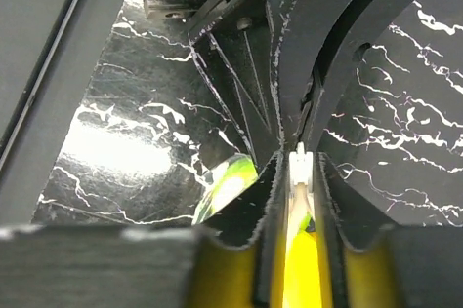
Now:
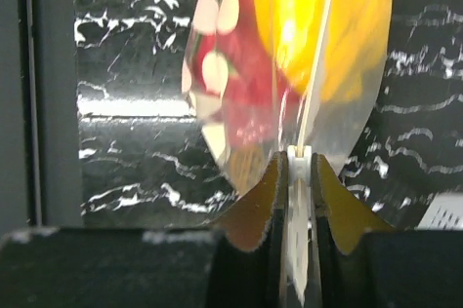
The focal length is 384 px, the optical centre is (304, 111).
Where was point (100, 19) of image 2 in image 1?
[103, 113]
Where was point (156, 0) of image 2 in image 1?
[165, 111]
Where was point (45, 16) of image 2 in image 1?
[52, 93]
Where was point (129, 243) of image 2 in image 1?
on the gripper
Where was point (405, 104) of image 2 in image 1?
hidden
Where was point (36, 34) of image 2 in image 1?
[35, 108]
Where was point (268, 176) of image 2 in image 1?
on the gripper
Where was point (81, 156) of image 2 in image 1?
hidden
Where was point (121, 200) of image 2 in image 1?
hidden
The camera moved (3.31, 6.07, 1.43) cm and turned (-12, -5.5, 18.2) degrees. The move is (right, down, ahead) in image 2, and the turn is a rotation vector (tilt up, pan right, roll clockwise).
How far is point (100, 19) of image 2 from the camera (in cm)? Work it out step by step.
Match in image 1: (103, 113)
Lens distortion: small
Corrected for the turn = (103, 113) rotated by (12, 5.5, -18.2) degrees = (144, 90)
Disparity in y = 90 - 19 = 71 px
Pixels from centre = 90 - 111 = -21 px
Depth = (focal length · move down - pixels from centre · move ahead) / disparity = (384 · 6.07 - (-21) · 1.43) / 71 = (2330.88 - (-30.03)) / 71 = 2360.91 / 71 = 33.3 cm
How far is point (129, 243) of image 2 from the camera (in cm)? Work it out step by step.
Match in image 1: it moves with the camera, so can't triangulate
Depth ≈ 3.3 cm
